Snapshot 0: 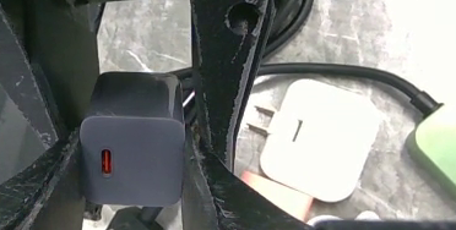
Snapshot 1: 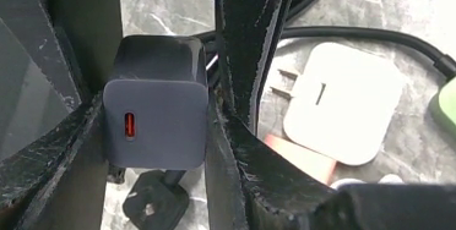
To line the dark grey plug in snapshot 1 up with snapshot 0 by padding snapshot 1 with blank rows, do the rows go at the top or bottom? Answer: top
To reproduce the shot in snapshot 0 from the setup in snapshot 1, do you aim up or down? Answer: up
